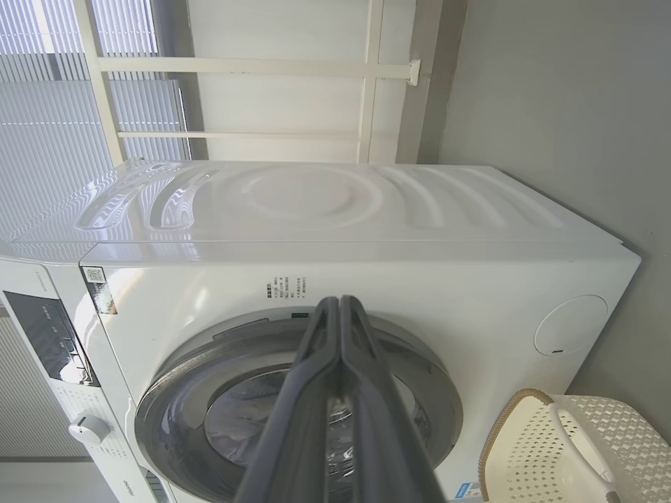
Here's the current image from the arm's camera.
Is the gap between the camera and the point at (88, 305) smaller than 20 centimetres?

nope

Between the point at (596, 52) and the point at (322, 110), which is at greater depth?

the point at (322, 110)

Give me the range from the camera to the point at (238, 123).

approximately 112.0 centimetres

How much more distant from the viewpoint is the point at (426, 55) than the point at (161, 269)?

approximately 62.9 centimetres

Distance of the point at (313, 80) from the lens?

approximately 106.9 centimetres

